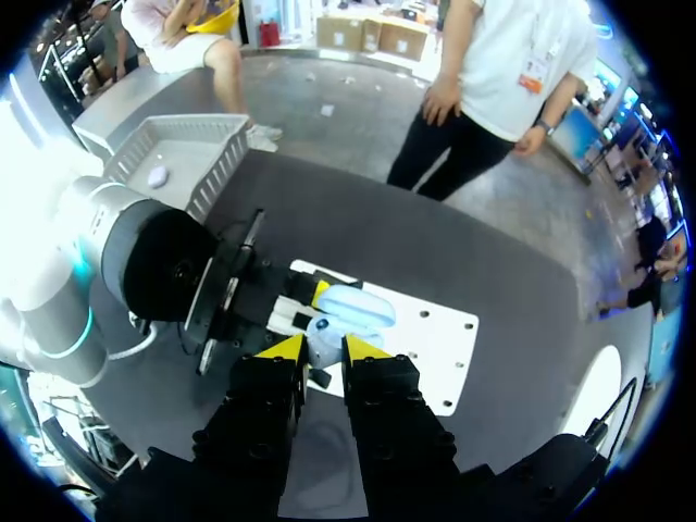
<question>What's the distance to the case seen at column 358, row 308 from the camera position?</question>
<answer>about 0.125 meters</answer>
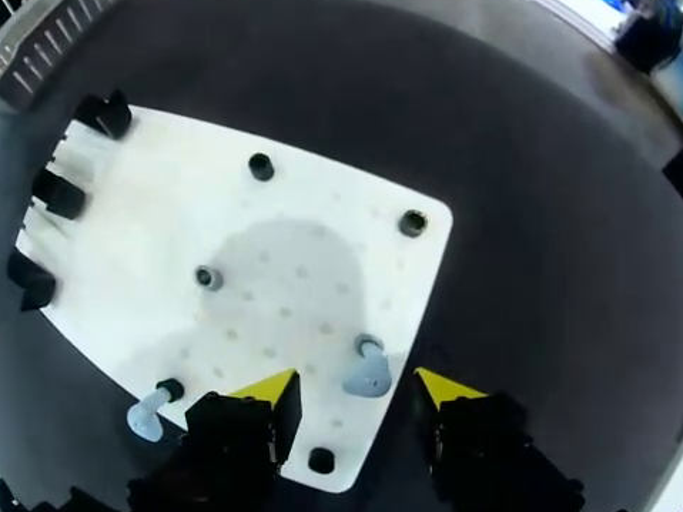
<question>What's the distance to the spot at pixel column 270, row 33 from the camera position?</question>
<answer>about 0.181 meters</answer>
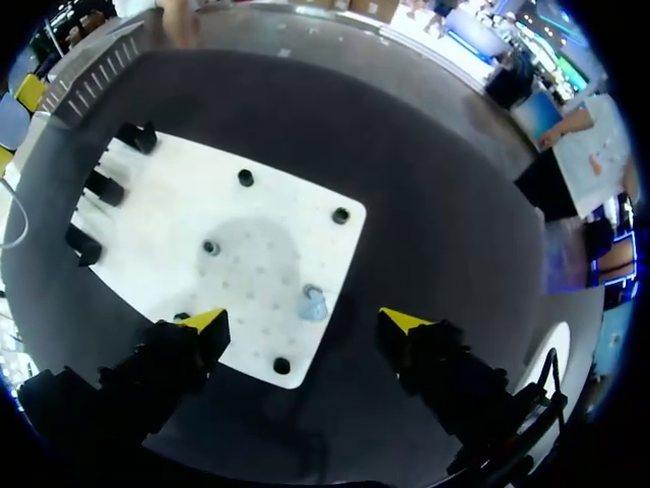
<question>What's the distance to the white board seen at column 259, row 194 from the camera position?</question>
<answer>about 0.163 meters</answer>
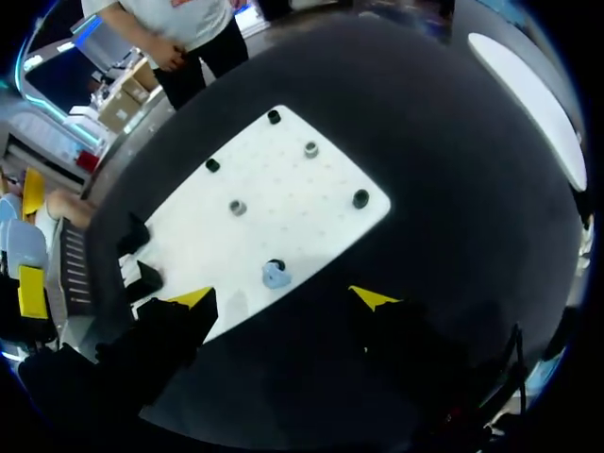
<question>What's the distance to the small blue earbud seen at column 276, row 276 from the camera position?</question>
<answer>about 0.117 meters</answer>
